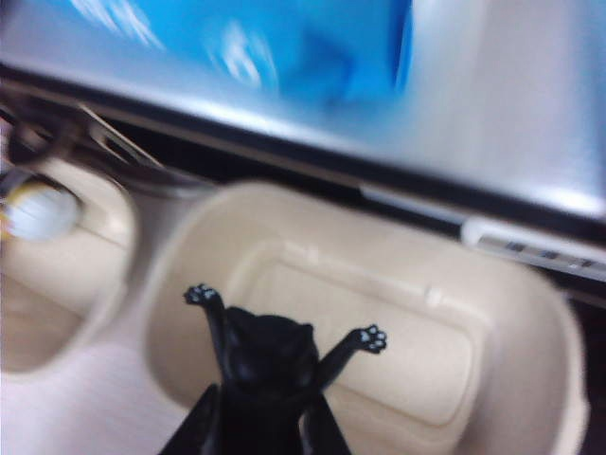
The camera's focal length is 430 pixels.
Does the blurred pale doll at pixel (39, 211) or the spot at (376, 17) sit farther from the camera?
The blurred pale doll at pixel (39, 211).
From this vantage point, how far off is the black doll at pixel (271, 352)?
Somewhere near 3.4 inches.
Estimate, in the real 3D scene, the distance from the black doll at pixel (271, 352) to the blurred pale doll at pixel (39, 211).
It's about 9.1 inches.
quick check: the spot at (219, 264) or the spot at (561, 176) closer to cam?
Closer: the spot at (561, 176)
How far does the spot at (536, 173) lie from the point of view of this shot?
Close to 4.9 inches.
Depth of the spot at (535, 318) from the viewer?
The camera is 7.3 inches from the spot at (535, 318).
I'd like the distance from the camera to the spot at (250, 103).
Looks like 6.0 inches.
